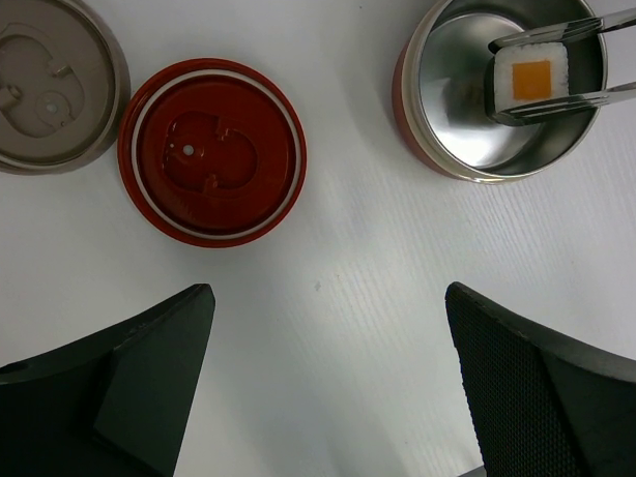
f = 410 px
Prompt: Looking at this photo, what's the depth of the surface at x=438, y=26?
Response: 25.7 cm.

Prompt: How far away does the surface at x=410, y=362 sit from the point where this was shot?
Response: 30.3 cm.

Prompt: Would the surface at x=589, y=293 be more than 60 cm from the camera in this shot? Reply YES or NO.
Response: NO.

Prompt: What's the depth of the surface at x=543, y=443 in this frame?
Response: 8.0 cm.

